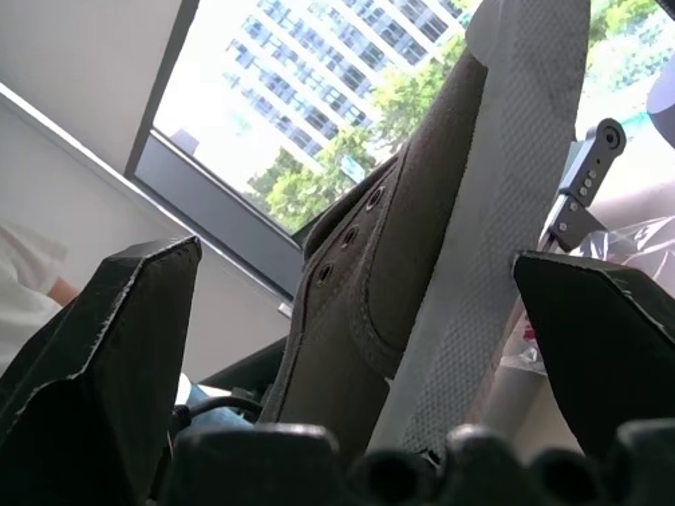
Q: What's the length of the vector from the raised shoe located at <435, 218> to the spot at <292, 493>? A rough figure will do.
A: 86mm
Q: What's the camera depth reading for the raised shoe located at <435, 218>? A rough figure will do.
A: 124mm
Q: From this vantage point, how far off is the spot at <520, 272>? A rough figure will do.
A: 103mm
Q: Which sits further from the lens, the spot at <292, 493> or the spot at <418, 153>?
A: The spot at <418, 153>
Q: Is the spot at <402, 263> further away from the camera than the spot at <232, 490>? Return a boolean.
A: True
